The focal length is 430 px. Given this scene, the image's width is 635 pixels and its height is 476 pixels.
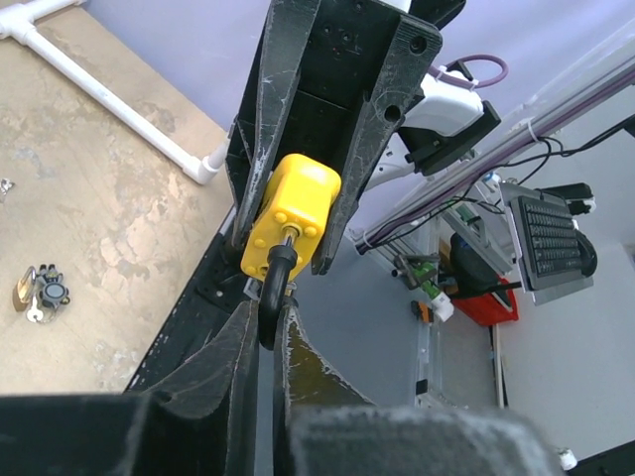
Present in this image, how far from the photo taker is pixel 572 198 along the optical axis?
130.6 cm

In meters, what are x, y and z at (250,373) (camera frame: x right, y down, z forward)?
(-0.015, 0.031, 0.096)

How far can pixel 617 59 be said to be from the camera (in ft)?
2.25

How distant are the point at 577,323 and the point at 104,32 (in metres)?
2.99

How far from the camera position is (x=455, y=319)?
9.607 feet

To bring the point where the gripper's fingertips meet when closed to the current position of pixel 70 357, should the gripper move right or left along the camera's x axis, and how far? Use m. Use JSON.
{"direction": "left", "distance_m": 0.270}

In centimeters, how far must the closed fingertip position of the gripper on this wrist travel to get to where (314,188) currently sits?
5.5

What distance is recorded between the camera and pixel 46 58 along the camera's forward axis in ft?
2.08

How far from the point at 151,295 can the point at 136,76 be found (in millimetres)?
435

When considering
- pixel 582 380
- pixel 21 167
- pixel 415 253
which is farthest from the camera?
pixel 582 380

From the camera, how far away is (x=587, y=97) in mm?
689

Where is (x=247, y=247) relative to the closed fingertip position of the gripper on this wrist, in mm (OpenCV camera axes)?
(-12, -22, 27)

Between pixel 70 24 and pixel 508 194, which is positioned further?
pixel 70 24

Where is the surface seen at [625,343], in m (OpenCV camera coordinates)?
(1.741, 0.599, 2.492)

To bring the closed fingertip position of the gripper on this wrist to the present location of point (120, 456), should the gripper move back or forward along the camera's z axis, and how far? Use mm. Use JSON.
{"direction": "back", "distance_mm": 113}

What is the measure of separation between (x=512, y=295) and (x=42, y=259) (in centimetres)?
320.9

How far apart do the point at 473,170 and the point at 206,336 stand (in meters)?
0.56

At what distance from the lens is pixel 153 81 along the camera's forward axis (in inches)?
31.34

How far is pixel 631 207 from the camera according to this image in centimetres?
258.1

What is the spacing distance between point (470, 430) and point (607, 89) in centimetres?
80.8

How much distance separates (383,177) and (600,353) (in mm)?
2611

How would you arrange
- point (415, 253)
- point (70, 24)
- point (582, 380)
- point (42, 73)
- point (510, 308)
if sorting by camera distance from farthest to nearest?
point (510, 308), point (582, 380), point (415, 253), point (70, 24), point (42, 73)

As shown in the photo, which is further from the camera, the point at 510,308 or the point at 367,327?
the point at 510,308

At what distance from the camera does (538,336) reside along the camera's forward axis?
2.92 m

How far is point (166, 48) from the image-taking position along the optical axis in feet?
2.66

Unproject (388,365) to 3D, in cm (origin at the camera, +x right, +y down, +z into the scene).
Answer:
(13.9, 25.3, 85.3)

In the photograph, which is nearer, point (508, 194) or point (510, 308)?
point (508, 194)
